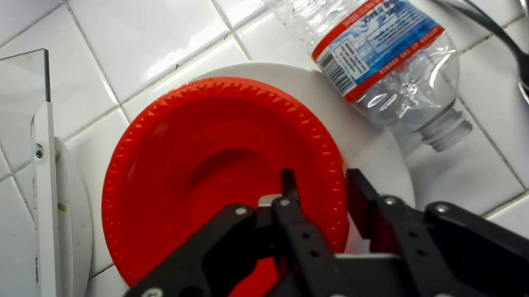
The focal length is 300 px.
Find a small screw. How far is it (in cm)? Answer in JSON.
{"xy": [241, 210], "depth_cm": 11.9}
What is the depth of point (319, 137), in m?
0.172
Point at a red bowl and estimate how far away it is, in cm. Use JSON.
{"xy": [225, 131], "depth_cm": 20.7}
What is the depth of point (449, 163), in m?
0.211
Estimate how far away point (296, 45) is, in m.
0.237
